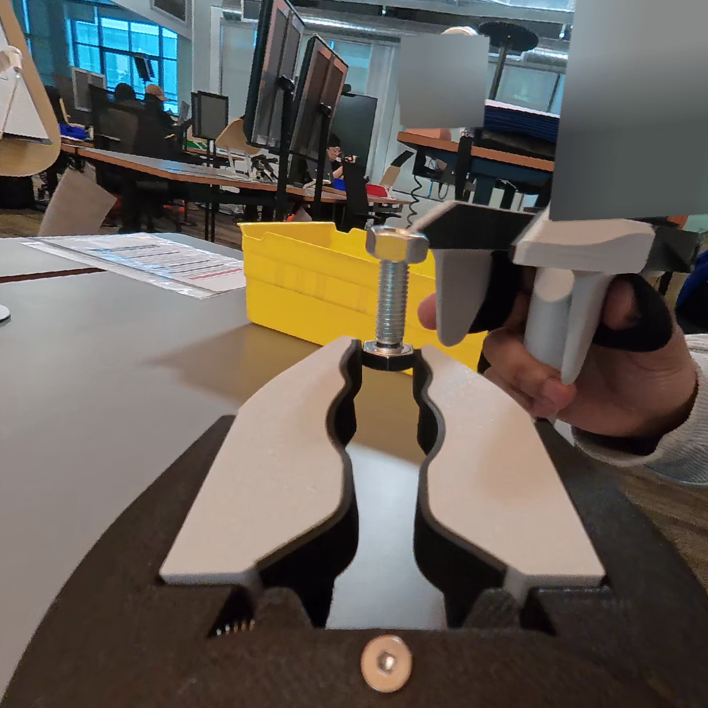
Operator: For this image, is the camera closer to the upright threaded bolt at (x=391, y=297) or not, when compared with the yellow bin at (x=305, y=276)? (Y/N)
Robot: Y
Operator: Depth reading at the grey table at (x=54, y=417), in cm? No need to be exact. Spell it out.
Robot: twenty-eight centimetres
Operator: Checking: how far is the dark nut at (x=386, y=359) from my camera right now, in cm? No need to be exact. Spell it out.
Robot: thirteen centimetres
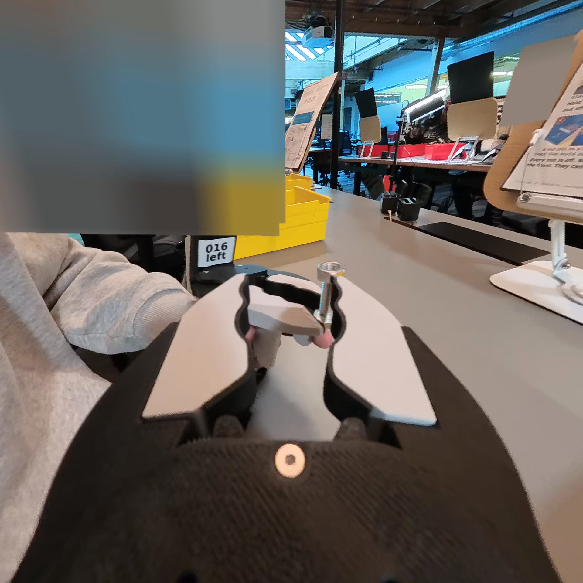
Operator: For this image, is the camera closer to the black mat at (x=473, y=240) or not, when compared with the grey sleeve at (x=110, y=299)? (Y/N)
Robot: N
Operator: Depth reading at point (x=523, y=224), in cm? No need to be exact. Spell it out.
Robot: two hundred fifteen centimetres
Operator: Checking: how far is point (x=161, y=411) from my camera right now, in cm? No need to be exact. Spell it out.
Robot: six centimetres
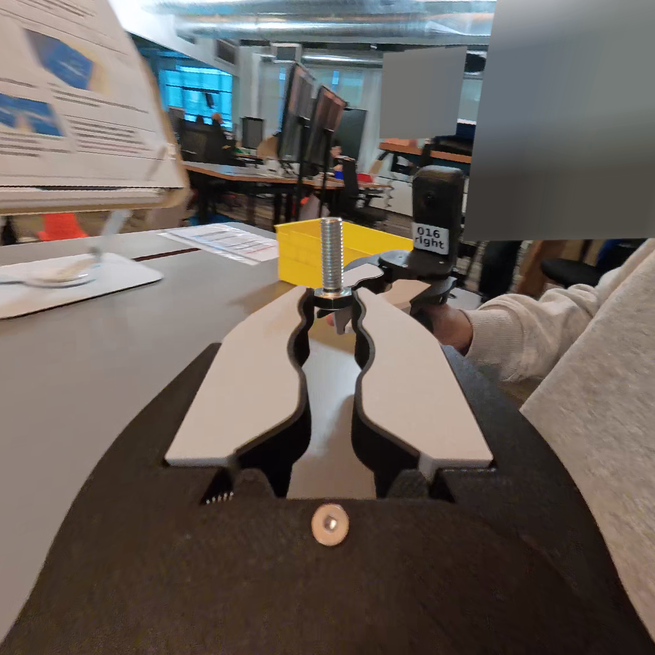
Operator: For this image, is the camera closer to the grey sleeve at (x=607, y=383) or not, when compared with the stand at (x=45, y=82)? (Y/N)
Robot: Y
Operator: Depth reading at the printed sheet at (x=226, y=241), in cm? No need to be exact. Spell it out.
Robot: seventy-eight centimetres
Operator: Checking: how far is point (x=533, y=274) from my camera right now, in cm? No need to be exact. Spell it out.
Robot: two hundred forty-one centimetres
